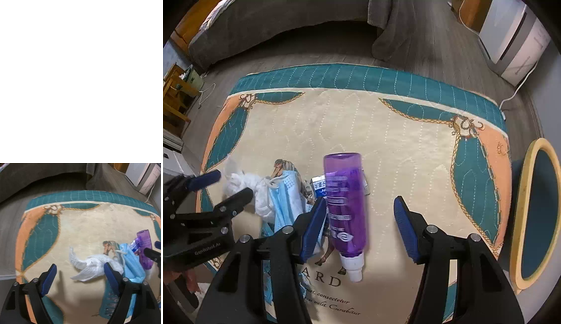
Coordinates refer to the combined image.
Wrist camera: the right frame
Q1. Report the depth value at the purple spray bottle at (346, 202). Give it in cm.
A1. about 11.5 cm

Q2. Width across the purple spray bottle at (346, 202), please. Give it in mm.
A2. about 30 mm

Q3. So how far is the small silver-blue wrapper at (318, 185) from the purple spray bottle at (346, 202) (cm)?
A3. about 4.6 cm

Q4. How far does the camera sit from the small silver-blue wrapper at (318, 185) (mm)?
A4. about 148 mm

